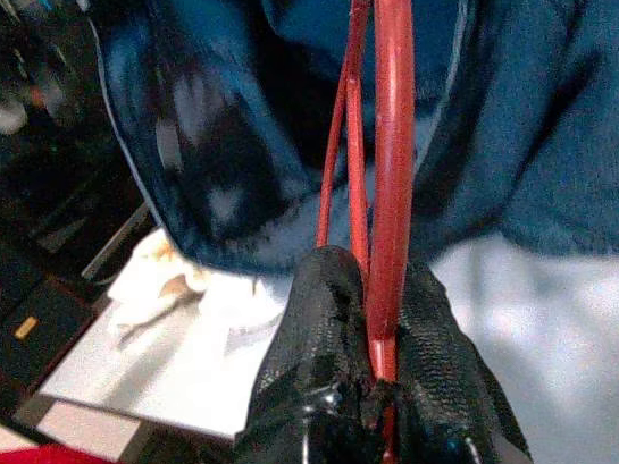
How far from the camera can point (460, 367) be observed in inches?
2.45

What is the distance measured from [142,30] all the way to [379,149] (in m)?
0.23

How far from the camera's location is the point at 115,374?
505 mm

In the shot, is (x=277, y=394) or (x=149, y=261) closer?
(x=277, y=394)

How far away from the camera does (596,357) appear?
0.535ft

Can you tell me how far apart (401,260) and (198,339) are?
0.38 m

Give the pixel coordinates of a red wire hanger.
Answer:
[392,124]

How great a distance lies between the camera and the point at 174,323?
1.577ft

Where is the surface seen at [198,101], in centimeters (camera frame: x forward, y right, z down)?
(25.5, -6.2, -7.3)

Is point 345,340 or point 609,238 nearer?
point 345,340

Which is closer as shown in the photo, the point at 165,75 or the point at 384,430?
the point at 384,430

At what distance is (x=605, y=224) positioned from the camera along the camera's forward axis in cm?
18.7

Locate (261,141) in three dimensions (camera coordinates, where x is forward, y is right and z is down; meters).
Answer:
(0.264, -0.027, -0.052)

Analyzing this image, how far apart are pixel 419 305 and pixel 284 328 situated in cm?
2.1

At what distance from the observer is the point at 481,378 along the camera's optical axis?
6.4cm

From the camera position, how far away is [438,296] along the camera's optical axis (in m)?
0.07

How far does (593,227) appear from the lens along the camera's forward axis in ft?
0.63

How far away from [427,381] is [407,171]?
2.8 cm
